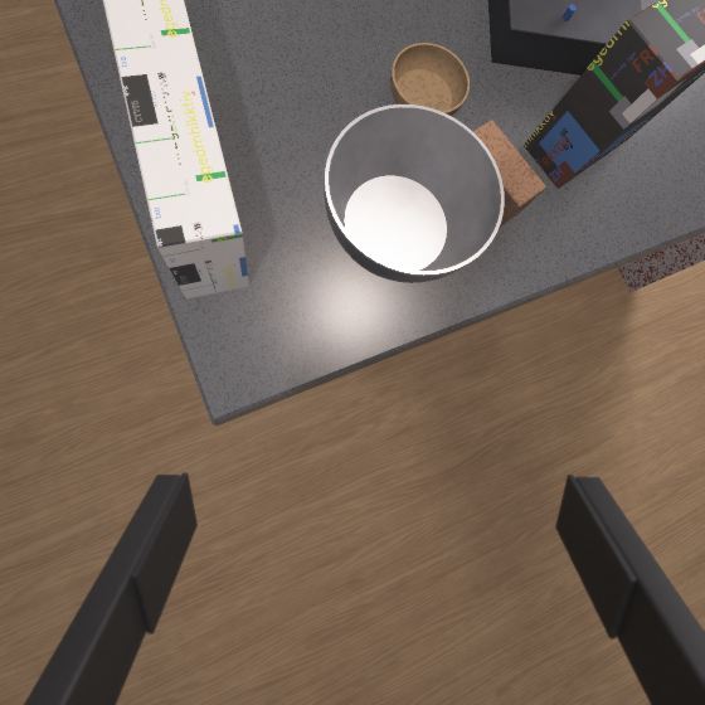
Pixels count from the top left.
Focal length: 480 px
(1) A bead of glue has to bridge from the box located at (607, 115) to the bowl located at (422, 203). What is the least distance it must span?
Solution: 0.07 m
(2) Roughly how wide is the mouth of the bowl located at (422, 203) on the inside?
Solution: 0.09 m
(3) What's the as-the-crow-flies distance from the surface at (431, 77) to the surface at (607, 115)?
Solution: 0.12 m
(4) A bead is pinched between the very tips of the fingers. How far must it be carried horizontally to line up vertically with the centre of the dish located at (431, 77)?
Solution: 0.25 m
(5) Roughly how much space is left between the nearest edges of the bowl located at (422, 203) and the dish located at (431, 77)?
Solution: 0.03 m
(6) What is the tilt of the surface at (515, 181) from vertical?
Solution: 90°
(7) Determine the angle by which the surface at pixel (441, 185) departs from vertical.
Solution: 32°
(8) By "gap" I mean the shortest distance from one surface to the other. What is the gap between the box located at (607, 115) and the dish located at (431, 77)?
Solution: 0.05 m
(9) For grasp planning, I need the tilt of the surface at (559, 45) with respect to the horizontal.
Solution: 90°
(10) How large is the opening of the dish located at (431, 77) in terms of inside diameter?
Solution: 0.05 m
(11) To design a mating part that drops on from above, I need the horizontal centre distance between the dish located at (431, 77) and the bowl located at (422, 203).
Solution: 0.10 m
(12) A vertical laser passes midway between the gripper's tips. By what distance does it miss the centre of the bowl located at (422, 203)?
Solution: 0.15 m
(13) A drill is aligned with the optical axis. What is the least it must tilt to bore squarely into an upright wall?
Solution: 75°
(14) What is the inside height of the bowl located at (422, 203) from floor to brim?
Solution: 0.04 m
